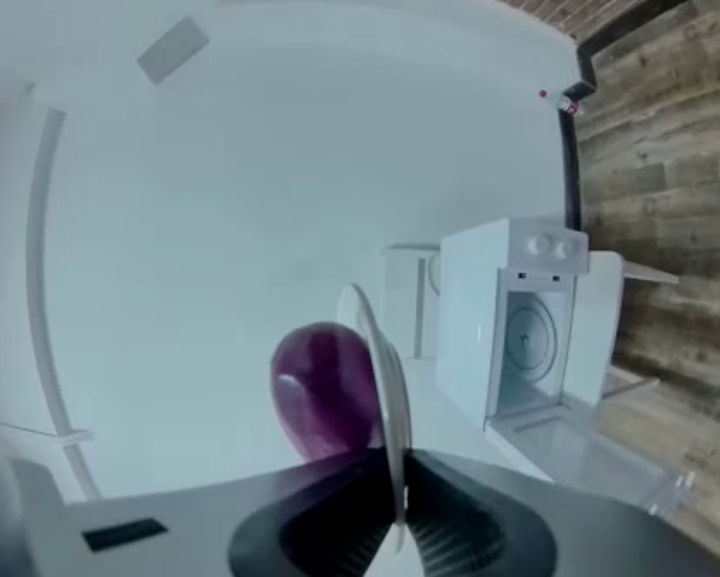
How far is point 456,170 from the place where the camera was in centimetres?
77.6

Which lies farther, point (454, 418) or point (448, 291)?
point (454, 418)

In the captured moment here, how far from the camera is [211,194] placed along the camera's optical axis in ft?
2.343

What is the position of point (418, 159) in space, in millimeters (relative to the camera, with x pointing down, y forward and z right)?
(-404, 762, 172)

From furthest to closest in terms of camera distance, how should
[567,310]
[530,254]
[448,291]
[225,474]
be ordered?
[225,474], [448,291], [567,310], [530,254]

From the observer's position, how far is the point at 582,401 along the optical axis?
43.6cm

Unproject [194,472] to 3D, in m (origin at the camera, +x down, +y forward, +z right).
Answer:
(0.627, 0.741, -0.617)

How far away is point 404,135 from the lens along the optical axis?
2.477ft

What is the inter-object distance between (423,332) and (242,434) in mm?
673

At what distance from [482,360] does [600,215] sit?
0.838 meters

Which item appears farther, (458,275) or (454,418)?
(454,418)

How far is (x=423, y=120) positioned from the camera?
2.483 feet

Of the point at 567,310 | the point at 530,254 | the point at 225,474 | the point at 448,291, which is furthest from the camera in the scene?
the point at 225,474

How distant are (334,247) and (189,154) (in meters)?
0.533

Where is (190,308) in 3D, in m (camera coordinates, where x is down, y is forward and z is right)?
(0.050, 0.723, -0.501)

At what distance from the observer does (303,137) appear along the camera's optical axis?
2.393ft

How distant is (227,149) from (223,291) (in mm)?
413

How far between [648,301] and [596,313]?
16.78 inches

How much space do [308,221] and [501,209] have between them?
0.632m

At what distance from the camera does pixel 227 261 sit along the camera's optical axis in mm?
727

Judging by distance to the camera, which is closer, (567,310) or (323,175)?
(567,310)

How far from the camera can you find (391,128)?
75.0 cm

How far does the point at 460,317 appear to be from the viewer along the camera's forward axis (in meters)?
0.596
